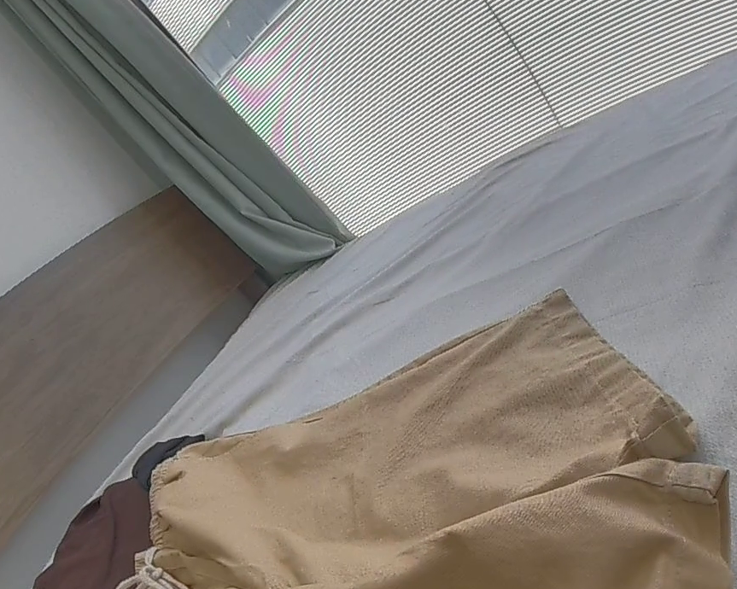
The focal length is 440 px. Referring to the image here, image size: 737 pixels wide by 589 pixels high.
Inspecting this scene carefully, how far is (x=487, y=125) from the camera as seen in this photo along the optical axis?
1154mm

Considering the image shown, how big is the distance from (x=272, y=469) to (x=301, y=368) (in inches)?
9.11

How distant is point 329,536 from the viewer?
27.1 cm

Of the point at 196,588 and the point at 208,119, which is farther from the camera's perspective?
the point at 208,119

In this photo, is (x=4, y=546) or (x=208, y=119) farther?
(x=208, y=119)

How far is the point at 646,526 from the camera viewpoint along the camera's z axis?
0.423 feet

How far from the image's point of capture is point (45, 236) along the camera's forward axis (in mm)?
1040

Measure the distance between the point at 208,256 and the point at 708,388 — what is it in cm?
136.8

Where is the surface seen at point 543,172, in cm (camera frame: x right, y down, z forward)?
(29.5, -21.7, 74.3)

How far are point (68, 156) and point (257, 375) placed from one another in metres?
1.019

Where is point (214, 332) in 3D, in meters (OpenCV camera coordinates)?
(-0.451, 0.100, 1.262)

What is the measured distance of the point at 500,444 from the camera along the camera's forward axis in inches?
10.01

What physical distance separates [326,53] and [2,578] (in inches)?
57.53

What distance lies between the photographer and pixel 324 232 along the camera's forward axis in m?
1.358

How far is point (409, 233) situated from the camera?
93.2cm

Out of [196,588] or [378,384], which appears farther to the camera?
[378,384]

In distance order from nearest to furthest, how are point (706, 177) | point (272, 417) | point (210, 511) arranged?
point (210, 511)
point (706, 177)
point (272, 417)

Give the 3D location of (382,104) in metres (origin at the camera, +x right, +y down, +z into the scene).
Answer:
(0.038, -0.518, 1.204)

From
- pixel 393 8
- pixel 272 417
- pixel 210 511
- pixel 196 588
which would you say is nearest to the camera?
pixel 196 588

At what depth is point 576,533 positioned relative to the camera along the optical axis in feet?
0.455

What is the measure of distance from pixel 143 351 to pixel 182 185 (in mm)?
507

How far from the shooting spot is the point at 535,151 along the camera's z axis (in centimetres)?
92.1

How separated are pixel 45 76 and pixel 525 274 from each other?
1601 mm
